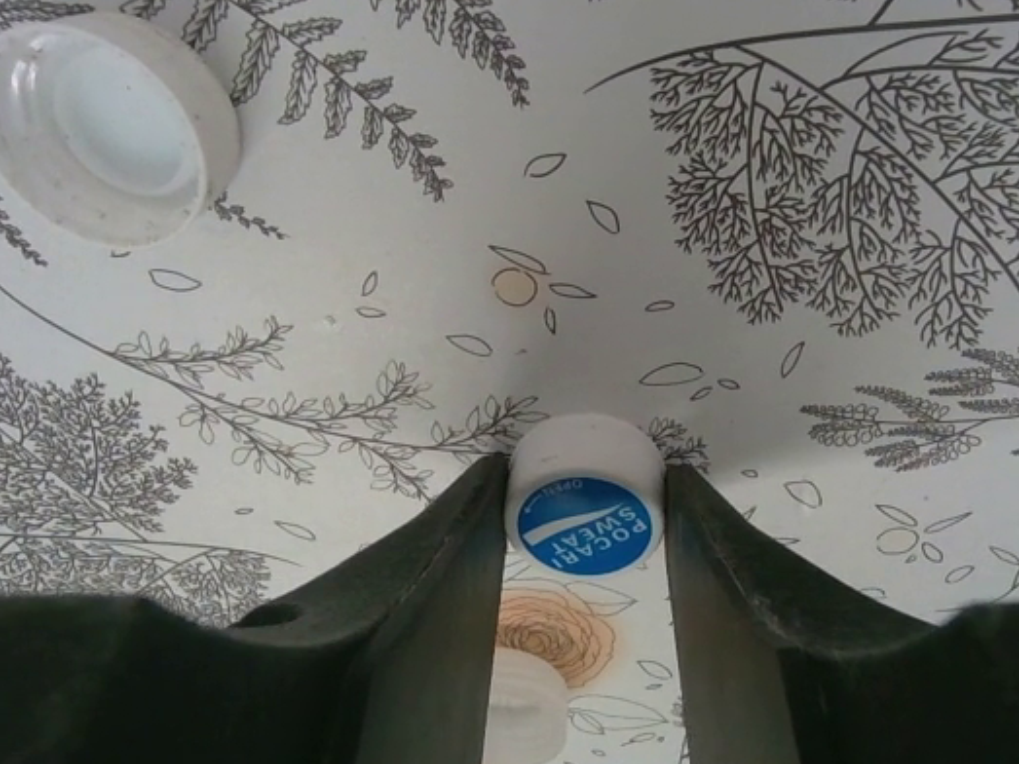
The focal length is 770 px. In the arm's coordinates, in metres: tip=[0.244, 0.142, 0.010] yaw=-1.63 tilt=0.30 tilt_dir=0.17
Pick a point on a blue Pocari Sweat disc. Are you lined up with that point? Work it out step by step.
Blue Pocari Sweat disc: at (585, 521)
Where the gripper would land: (583, 475)
Error right in the image ~ 0.001 m
Error up in the image ~ 0.001 m
Image right, in the arm's axes = (cos(yaw), sin(yaw)) = (cos(-1.63), sin(-1.63)) = (-0.059, -0.998)
Image up, in the arm's axes = (-sin(yaw), cos(yaw)) = (0.998, -0.059)
Move = error right * image right + error up * image up = 0.001 * (-0.059, -0.998) + 0.001 * (0.998, -0.059) = (0.001, -0.001) m
Target = tip + move = (0.244, 0.142) + (0.001, -0.001) = (0.245, 0.141) m
Distance to move = sqrt(0.001**2 + (-0.001)**2) = 0.001 m
Lined up (within 0.02 m)? 0.001 < 0.02, so yes
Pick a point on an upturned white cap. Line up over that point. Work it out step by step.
Upturned white cap: at (106, 123)
Where the gripper would land: (583, 475)
Error right in the image ~ -0.070 m
Error up in the image ~ 0.068 m
Image right, in the arm's axes = (cos(yaw), sin(yaw)) = (cos(-1.63), sin(-1.63)) = (-0.059, -0.998)
Image up, in the arm's axes = (-sin(yaw), cos(yaw)) = (0.998, -0.059)
Move = error right * image right + error up * image up = -0.070 * (-0.059, -0.998) + 0.068 * (0.998, -0.059) = (0.072, 0.066) m
Target = tip + move = (0.244, 0.142) + (0.072, 0.066) = (0.316, 0.208) m
Distance to move = sqrt(0.072**2 + 0.066**2) = 0.098 m
Lined up already (within 0.02 m)? 0.098 >= 0.02, so no
